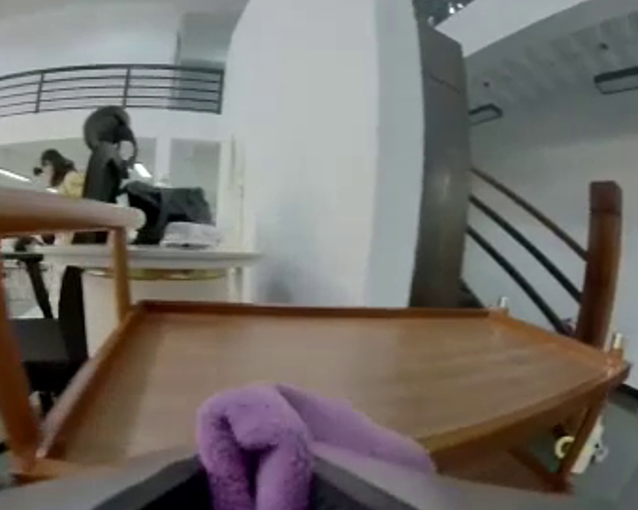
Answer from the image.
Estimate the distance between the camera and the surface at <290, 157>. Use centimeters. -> approx. 93.3 cm
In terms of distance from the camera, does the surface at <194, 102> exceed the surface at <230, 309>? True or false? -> true
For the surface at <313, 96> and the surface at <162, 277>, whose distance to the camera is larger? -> the surface at <313, 96>
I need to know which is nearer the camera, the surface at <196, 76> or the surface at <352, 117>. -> the surface at <352, 117>
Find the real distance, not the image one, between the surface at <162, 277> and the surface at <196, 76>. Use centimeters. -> approx. 467.2 cm
